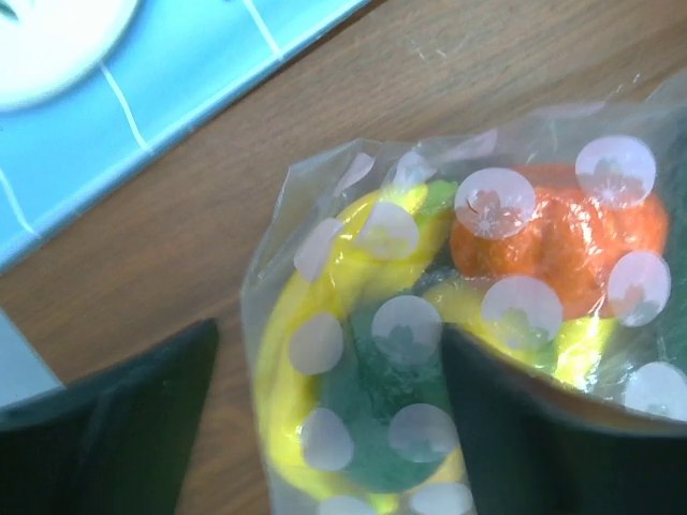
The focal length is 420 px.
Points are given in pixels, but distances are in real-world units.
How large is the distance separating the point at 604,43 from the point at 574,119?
0.130 ft

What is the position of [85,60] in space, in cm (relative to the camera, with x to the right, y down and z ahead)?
(-13.3, -10.0, 20.7)

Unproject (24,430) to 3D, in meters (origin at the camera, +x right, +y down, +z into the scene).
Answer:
(-0.047, 0.025, 0.060)

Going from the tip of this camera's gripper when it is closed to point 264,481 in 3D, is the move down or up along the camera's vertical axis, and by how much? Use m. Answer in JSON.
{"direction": "down", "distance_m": 0.125}

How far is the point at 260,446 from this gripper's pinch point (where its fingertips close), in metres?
0.168

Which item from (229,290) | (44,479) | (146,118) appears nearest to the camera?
(44,479)

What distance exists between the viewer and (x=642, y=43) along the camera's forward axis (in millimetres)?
215

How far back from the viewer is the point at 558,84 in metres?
0.220

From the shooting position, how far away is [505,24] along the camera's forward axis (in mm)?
213

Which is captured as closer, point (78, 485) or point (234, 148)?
point (78, 485)

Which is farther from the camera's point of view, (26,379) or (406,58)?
(26,379)

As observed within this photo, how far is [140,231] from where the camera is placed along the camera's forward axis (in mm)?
239

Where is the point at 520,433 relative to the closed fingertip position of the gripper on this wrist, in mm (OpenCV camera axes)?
(41, 9, -68)

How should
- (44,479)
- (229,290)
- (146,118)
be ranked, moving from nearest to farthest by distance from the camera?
(44,479) → (146,118) → (229,290)

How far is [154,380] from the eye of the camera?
0.100 meters

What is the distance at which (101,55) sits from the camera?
206 mm

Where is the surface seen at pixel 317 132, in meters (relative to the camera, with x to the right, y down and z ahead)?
(-0.018, -0.069, 0.226)

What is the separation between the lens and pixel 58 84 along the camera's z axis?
20.9 centimetres

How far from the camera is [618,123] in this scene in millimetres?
224

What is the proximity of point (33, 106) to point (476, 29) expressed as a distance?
0.769ft

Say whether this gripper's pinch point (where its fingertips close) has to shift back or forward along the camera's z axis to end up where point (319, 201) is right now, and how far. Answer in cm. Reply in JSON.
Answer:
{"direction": "forward", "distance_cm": 8.7}

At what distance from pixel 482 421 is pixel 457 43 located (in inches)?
7.53

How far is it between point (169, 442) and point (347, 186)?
0.521 feet

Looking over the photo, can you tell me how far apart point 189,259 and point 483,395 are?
0.193m

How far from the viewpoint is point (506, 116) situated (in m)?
0.224

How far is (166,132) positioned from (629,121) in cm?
24.5

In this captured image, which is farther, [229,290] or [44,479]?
[229,290]
